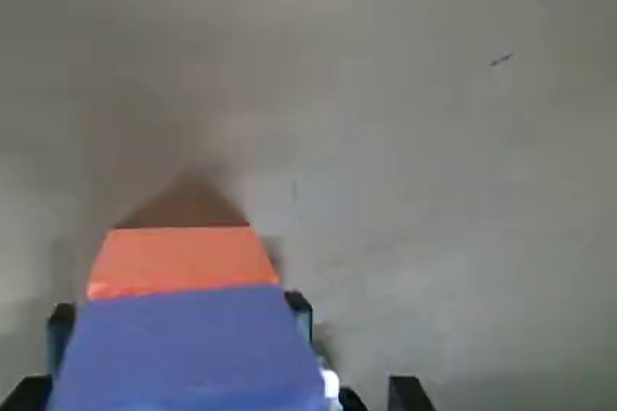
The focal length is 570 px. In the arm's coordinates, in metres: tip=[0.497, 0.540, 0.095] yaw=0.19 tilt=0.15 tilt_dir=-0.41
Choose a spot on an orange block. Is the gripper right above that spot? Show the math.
Orange block: at (181, 263)
Where the gripper would land: (226, 380)
Offset right in the image ≈ -0.012 m
Offset up in the image ≈ 0.022 m
Image right, in the arm's axes = (cos(yaw), sin(yaw)) = (cos(0.19), sin(0.19)) = (0.982, 0.189)
Image up, in the arm's axes = (-sin(yaw), cos(yaw)) = (-0.189, 0.982)
Move = offset right × image right + offset up × image up = -0.012 × (0.982, 0.189) + 0.022 × (-0.189, 0.982) = (-0.016, 0.019) m
New position = tip + move = (0.497, 0.540) + (-0.016, 0.019) = (0.481, 0.559) m
Distance to move = √((-0.016)² + 0.019²) = 0.025 m
Lined up (within 0.02 m)? 0.025 ≥ 0.02, so no
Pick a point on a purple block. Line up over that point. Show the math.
Purple block: at (184, 398)
Where the gripper would land: (226, 380)
Offset right in the image ≈ -0.011 m
Offset up in the image ≈ 0.019 m (measured in the arm's xy plane; from this camera angle, the point appears below the landing spot)
Image right, in the arm's axes = (cos(yaw), sin(yaw)) = (cos(0.19), sin(0.19)) = (0.982, 0.189)
Image up, in the arm's axes = (-sin(yaw), cos(yaw)) = (-0.189, 0.982)
Move = offset right × image right + offset up × image up = -0.011 × (0.982, 0.189) + 0.019 × (-0.189, 0.982) = (-0.014, 0.017) m
New position = tip + move = (0.497, 0.540) + (-0.014, 0.017) = (0.483, 0.557) m
Distance to move = √((-0.014)² + 0.017²) = 0.022 m
Lined up before the move (within 0.02 m)? 0.022 ≥ 0.02, so no
